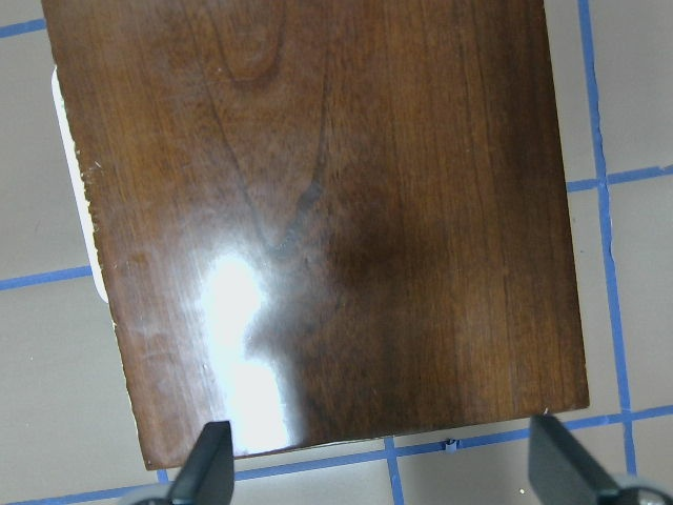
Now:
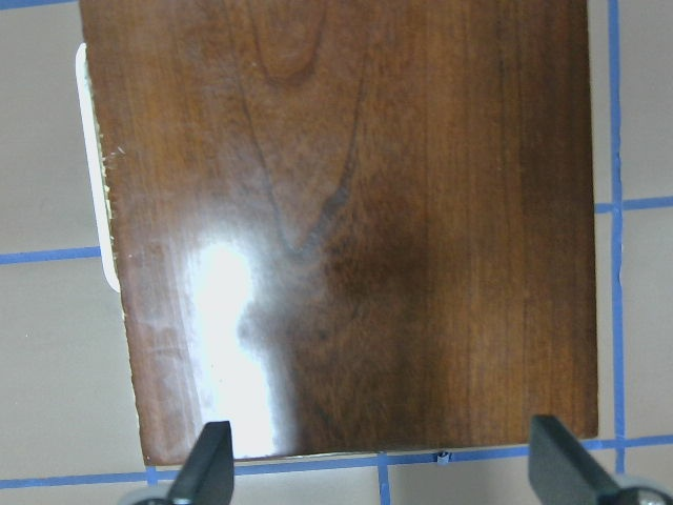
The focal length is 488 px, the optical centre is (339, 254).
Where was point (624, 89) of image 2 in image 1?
[597, 65]
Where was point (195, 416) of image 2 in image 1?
[191, 417]
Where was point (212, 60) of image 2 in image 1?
[179, 69]
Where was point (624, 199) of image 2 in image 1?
[608, 173]
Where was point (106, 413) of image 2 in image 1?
[115, 427]
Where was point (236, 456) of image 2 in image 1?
[235, 453]
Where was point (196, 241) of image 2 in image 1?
[177, 247]
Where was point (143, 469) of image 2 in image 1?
[156, 479]
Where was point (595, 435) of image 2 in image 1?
[587, 404]
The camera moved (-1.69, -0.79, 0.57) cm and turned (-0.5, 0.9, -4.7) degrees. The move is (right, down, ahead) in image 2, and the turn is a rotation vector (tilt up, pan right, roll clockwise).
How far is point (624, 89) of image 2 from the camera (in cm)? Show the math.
Match in image 1: (597, 65)
Lens distortion: small
With the camera's turn undone = (597, 65) rotated by (0.5, -0.9, 4.7) degrees = (603, 83)
Disparity in x = 603 - 624 = -21 px
Pixels from centre = 603 - 339 = 264 px
Depth = (focal length * move right - pixels from centre * move ahead) / disparity = (488 * (-1.69) - 264 * 0.57) / (-21) = (-824.72 - 150.48) / (-21) = -975.2 / (-21) = 46.4 cm
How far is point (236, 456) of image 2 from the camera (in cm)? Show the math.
Match in image 1: (235, 453)
Lens distortion: small
With the camera's turn undone = (235, 453) rotated by (0.5, -0.9, 4.7) degrees = (212, 439)
Disparity in x = 212 - 236 = -24 px
Pixels from centre = 212 - 339 = -127 px
Depth = (focal length * move right - pixels from centre * move ahead) / disparity = (488 * (-1.69) - (-127) * 0.57) / (-24) = (-824.72 - (-72.39)) / (-24) = -752.33 / (-24) = 31.3 cm
